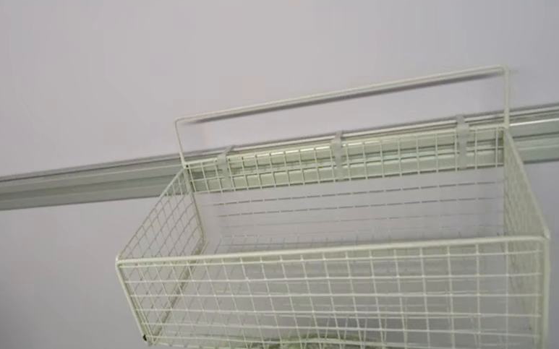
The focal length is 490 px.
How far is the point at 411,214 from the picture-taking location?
0.466 meters

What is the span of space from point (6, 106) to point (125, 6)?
191mm

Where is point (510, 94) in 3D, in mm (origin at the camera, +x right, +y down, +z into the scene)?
(163, -53, 418)

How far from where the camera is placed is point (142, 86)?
46.4 cm

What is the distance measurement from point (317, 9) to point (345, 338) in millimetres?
242

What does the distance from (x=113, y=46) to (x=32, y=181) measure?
0.596 feet

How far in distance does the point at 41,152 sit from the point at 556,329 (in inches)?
21.06

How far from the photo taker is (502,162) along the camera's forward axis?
42.3cm

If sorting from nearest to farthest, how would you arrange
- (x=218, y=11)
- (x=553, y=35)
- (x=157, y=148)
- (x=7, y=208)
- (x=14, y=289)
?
(x=553, y=35)
(x=218, y=11)
(x=157, y=148)
(x=7, y=208)
(x=14, y=289)

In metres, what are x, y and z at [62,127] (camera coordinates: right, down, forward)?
(-0.238, -0.049, 0.500)

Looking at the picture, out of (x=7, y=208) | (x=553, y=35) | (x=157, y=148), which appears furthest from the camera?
(x=7, y=208)

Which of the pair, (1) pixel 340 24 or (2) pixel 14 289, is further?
(2) pixel 14 289

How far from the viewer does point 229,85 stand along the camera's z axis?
1.475 ft

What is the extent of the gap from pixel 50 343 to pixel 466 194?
0.567 meters

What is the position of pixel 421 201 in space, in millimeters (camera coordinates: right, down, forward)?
(115, 24, 460)

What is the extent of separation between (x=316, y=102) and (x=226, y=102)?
80 millimetres

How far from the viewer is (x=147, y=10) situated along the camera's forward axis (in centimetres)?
43.6

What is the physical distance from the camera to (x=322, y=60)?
42.8 centimetres

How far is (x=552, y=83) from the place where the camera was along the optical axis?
1.348 ft

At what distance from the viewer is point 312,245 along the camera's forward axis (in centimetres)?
49.4

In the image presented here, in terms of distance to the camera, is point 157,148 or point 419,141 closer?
point 419,141

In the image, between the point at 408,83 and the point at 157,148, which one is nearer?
the point at 408,83

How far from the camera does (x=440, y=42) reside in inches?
16.15
